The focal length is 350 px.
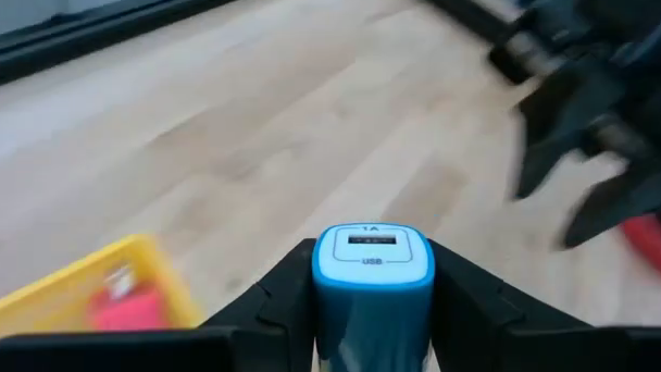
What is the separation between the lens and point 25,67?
0.948 feet

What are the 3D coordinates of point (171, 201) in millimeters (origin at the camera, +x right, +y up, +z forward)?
(-122, -12, 269)

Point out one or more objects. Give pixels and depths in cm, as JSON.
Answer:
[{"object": "blue-and-white charger", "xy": [372, 284], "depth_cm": 7.4}]

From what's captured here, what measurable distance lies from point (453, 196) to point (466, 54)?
0.878 ft

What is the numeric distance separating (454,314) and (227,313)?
4.8cm

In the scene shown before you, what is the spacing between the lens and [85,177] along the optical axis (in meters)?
0.261

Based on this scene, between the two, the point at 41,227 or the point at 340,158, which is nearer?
the point at 41,227

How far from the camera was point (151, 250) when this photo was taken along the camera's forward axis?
0.633 ft

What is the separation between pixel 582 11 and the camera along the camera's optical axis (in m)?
0.194

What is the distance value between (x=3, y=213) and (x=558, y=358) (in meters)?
0.310

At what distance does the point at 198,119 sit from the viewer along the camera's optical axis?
0.317m

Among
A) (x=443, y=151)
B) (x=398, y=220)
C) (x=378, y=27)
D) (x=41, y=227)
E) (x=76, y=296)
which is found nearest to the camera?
(x=76, y=296)

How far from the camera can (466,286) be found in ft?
0.239

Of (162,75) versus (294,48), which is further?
(294,48)

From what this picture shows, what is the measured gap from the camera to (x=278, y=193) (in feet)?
0.984

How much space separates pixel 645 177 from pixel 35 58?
0.436 meters

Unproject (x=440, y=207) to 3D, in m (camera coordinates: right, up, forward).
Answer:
(0.107, -0.021, 0.342)

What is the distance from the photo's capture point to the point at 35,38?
0.957ft
